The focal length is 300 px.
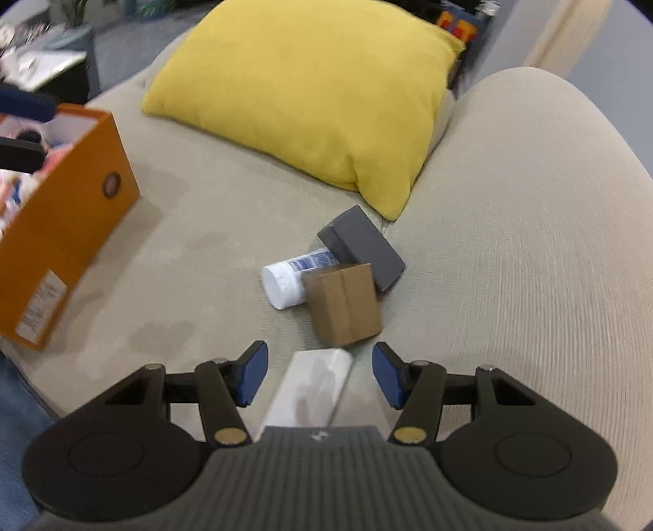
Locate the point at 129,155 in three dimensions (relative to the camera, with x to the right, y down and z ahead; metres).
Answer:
(-0.259, -0.166, 0.325)

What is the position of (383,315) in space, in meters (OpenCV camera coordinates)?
(0.047, 0.029, 0.241)

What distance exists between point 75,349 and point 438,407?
28.9 cm

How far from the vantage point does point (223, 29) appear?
1.054 ft

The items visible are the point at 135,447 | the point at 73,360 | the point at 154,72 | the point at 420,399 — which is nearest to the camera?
the point at 135,447

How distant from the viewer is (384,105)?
0.325 metres

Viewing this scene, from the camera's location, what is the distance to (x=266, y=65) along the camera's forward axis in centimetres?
31.9

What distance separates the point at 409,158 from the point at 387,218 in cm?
8.0

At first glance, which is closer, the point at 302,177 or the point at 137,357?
the point at 137,357

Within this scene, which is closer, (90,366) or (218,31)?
(90,366)

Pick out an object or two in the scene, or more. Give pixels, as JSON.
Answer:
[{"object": "sofa", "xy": [510, 245]}]

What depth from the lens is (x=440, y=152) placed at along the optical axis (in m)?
0.334

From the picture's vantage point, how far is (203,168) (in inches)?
13.30

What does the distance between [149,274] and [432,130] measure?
37.2 cm

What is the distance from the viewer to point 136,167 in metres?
0.317

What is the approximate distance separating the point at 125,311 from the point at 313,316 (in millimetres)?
172

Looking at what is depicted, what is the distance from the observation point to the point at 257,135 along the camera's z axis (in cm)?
35.1

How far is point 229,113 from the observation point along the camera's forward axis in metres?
0.342
